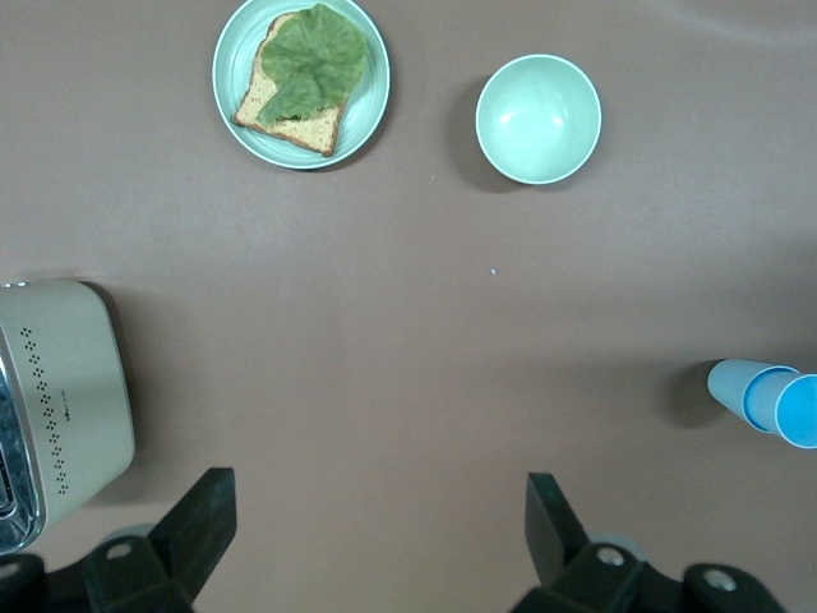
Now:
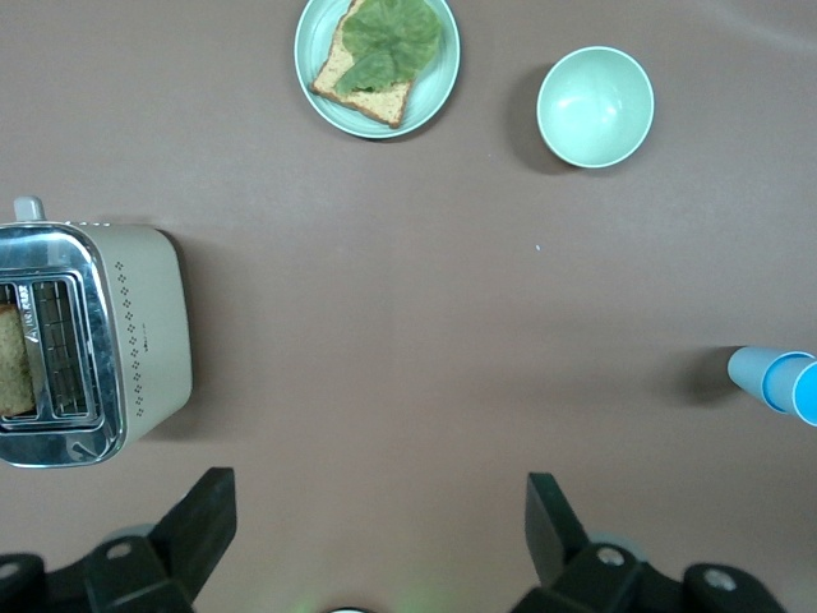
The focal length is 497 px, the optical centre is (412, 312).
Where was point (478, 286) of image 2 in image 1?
[432, 317]
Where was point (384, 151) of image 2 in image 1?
[320, 181]
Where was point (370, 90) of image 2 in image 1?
[297, 118]
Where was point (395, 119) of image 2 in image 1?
[326, 147]
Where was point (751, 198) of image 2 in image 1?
[715, 202]
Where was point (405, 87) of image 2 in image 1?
[334, 112]
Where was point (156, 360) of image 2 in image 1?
[83, 428]
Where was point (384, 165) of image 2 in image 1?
[321, 196]
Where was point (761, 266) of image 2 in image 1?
[733, 273]
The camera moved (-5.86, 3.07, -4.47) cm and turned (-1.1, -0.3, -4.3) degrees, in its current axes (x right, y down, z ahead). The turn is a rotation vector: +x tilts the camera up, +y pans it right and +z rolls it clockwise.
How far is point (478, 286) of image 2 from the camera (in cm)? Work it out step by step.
Same point in image 1: (432, 317)
Lens distortion: small
Without the rotation = (432, 317) rotated by (1.1, 0.3, 4.3) degrees = (435, 309)
Shift in x = 435 - 478 = -43 px
Pixels from centre = 435 - 412 = 23 px
Depth = (focal length * move right - pixels from centre * move ahead) / shift = (497 * (-5.86) - 23 * (-4.47)) / (-43) = (-2912.42 - (-102.81)) / (-43) = -2809.61 / (-43) = 65.3 cm
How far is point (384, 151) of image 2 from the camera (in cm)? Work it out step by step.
Same point in image 1: (320, 181)
Lens distortion: small
Without the rotation = (320, 181) rotated by (1.1, 0.3, 4.3) degrees = (333, 164)
Shift in x = 333 - 384 = -51 px
Pixels from centre = 333 - 412 = -79 px
Depth = (focal length * move right - pixels from centre * move ahead) / shift = (497 * (-5.86) - (-79) * (-4.47)) / (-51) = (-2912.42 - 353.13) / (-51) = -3265.55 / (-51) = 64.0 cm
